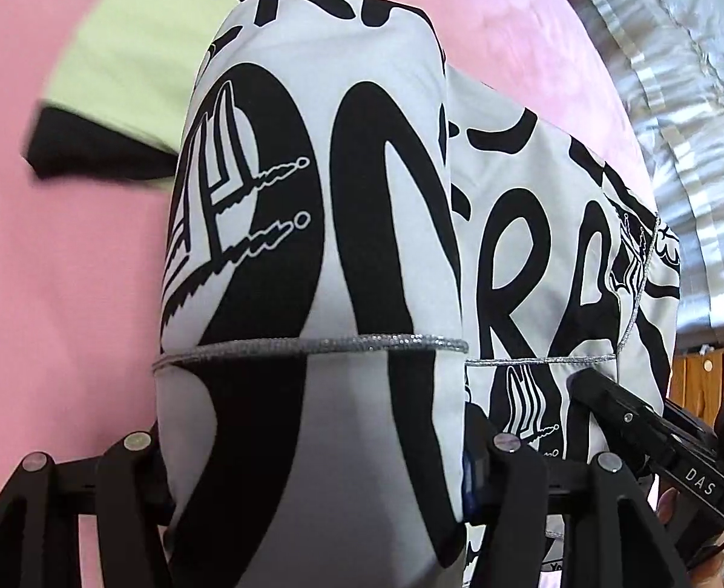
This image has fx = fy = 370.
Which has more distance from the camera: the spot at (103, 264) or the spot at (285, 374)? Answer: spot at (103, 264)
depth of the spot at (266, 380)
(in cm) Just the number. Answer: 6.0
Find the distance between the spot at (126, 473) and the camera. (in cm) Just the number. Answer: 6.0
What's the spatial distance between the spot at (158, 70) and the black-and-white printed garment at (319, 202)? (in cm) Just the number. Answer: 28.5
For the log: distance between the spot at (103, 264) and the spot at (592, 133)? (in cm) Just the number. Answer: 73.0
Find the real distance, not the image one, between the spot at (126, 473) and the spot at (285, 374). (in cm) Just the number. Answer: 4.3
